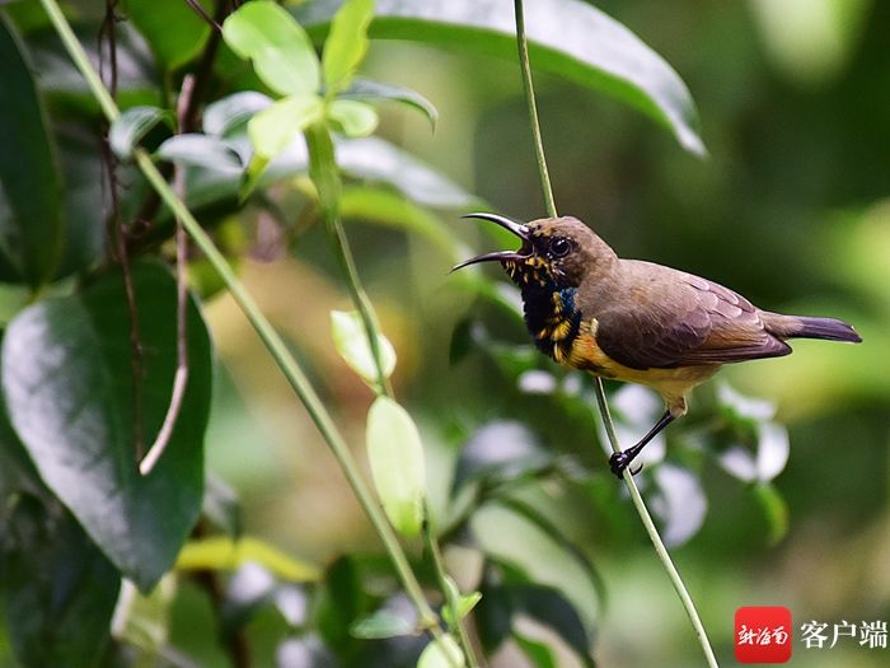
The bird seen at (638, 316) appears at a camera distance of 19.1 in.
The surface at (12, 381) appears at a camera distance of 22.1 in.
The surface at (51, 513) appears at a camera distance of 24.8 in.
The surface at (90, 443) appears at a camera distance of 22.1 in.
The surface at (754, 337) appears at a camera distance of 19.6 in.
